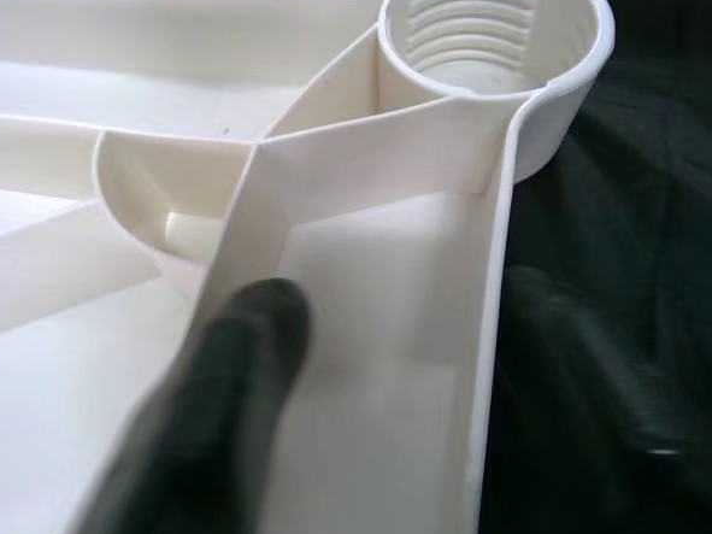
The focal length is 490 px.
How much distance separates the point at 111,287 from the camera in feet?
0.412

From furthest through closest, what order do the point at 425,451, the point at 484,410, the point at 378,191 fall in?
the point at 378,191, the point at 425,451, the point at 484,410

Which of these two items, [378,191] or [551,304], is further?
[378,191]

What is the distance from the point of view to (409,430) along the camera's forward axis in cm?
9.9

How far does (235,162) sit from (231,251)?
24 mm

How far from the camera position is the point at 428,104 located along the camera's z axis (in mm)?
102

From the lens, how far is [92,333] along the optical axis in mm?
123

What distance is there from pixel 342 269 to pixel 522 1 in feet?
0.283

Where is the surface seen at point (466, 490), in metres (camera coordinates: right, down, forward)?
(0.014, 0.028, 0.061)

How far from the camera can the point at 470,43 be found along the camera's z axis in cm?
14.0

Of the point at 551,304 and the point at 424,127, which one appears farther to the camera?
the point at 424,127

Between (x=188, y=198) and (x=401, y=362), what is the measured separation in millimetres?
73

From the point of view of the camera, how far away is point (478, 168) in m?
0.120

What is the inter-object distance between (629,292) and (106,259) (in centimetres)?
12.3

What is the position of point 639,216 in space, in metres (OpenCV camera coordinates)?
(0.069, -0.012, 0.120)

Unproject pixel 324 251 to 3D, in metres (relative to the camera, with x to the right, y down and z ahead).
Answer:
(-0.008, -0.004, 0.125)

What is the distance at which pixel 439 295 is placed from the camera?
0.379 feet

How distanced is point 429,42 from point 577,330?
10.1cm

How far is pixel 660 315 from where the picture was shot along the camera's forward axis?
0.352 feet

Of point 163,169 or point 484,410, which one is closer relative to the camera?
point 484,410

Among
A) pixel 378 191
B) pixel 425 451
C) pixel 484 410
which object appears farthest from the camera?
pixel 378 191

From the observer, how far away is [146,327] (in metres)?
0.122
